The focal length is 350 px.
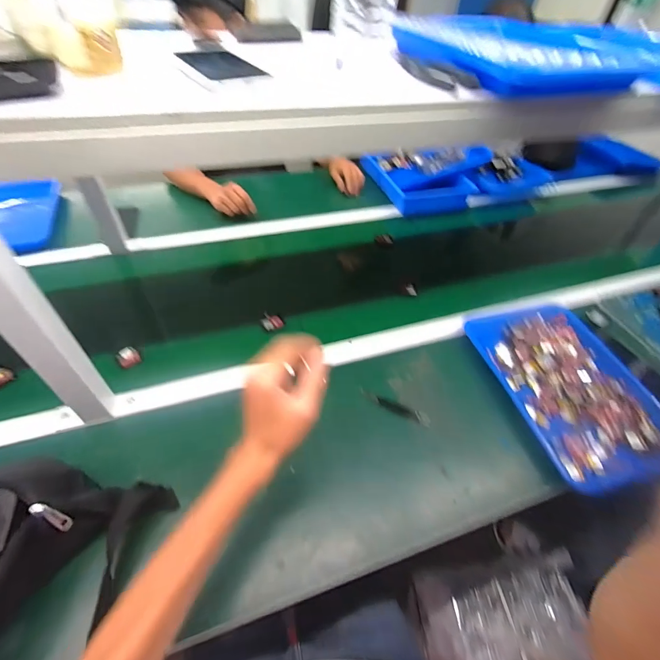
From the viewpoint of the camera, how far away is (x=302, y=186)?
1308mm

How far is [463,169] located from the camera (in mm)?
1041

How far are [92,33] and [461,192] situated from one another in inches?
37.22

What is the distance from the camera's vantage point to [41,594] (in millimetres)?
418

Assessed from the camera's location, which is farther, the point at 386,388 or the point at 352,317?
the point at 352,317

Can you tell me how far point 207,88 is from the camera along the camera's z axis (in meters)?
0.35

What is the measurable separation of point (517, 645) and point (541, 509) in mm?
295

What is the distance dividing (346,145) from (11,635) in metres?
1.32

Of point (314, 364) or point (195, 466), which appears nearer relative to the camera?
point (314, 364)

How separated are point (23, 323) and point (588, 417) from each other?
31.58 inches

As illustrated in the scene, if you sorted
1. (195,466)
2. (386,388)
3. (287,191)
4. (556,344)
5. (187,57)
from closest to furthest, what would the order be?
(187,57) → (195,466) → (386,388) → (556,344) → (287,191)

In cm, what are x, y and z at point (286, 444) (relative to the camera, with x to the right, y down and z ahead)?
(-4.2, 11.0, 35.5)

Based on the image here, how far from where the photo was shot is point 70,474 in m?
0.44

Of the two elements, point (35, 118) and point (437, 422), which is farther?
point (437, 422)

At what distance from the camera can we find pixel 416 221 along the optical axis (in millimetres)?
1168

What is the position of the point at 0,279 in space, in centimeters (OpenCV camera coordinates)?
(-32.4, -5.2, 34.4)

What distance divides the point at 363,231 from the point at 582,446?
0.86 metres

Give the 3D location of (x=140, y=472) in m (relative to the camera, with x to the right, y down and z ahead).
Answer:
(-0.259, 0.192, 0.499)

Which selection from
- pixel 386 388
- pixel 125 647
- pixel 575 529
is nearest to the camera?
pixel 125 647

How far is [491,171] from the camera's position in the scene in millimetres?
1104

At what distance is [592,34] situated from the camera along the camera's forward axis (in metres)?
0.71

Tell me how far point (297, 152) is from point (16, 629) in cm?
129.5

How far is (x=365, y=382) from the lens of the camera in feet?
2.02
